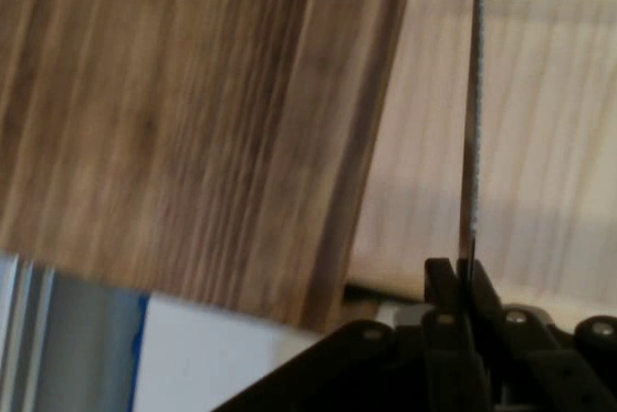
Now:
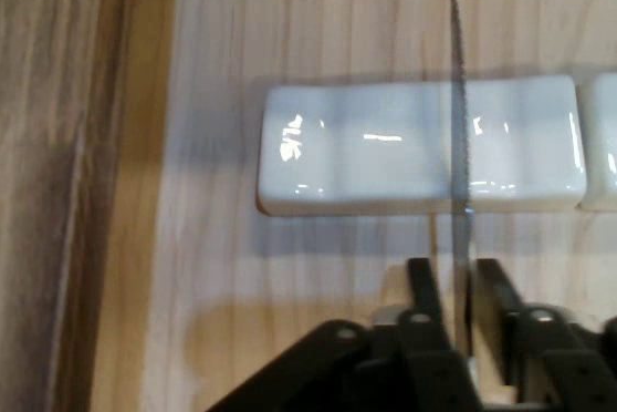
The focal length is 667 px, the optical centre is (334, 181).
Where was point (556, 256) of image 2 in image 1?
out of view
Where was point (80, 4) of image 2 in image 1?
out of view
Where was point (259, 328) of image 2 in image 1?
[449, 55]
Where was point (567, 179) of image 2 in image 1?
out of view
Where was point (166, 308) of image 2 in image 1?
[401, 40]
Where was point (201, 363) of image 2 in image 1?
[416, 69]
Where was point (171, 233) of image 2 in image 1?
[409, 2]
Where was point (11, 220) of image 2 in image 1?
out of view
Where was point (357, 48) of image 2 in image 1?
out of view
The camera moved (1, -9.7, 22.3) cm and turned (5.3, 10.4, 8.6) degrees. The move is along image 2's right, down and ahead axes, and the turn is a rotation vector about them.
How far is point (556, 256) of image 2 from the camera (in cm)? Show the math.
Same point in image 1: out of view, so can't triangulate
Depth ≈ 22.7 cm
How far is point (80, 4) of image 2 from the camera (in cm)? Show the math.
Same point in image 1: out of view, so can't triangulate
Depth ≈ 13.9 cm
